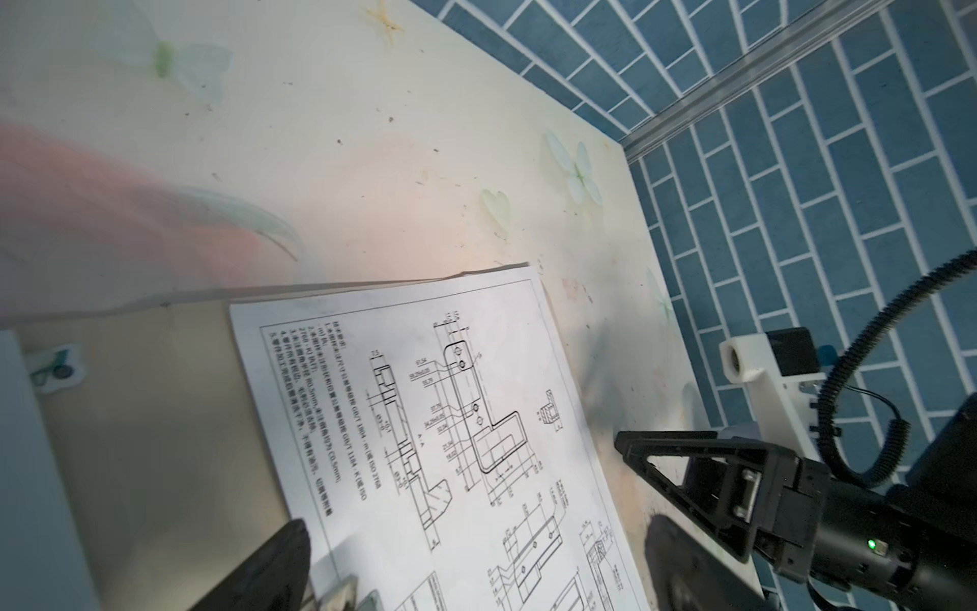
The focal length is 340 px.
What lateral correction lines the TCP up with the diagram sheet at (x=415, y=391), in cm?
left 2.9 centimetres

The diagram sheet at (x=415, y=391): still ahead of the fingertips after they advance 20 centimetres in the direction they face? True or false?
false

